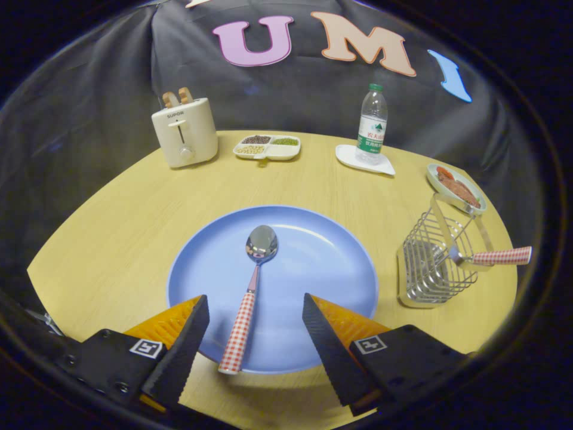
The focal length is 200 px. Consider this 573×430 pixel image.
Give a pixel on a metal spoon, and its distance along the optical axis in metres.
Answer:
(250, 292), 0.155 metres

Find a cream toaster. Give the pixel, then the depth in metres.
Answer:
[185, 131], 0.338 metres

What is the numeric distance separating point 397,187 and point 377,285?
28.6cm

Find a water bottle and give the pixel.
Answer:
(372, 123)

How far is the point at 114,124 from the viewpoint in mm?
482

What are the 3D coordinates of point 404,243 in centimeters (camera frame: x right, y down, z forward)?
(14.9, 3.8, 20.9)

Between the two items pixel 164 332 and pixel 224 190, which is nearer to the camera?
pixel 164 332

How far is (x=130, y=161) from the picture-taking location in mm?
646

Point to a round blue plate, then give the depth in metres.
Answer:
(325, 263), 0.208 metres

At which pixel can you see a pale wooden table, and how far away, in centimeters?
(122, 239), 22.2 centimeters

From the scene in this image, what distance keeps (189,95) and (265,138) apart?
0.836 feet

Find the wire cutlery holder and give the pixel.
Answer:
(430, 266)

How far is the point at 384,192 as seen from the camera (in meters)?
0.345

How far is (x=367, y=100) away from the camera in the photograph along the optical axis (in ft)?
1.105

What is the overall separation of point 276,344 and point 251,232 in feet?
0.488

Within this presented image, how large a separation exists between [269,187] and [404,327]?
0.309m

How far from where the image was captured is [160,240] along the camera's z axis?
0.230 metres

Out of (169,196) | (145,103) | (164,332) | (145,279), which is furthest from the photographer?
(145,103)

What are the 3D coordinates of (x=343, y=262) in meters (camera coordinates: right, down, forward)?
(0.064, 0.059, 0.204)

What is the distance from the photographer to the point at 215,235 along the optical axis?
0.218m

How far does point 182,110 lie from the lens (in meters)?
0.305

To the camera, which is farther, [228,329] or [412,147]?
[412,147]

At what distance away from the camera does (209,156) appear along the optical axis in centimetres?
41.1
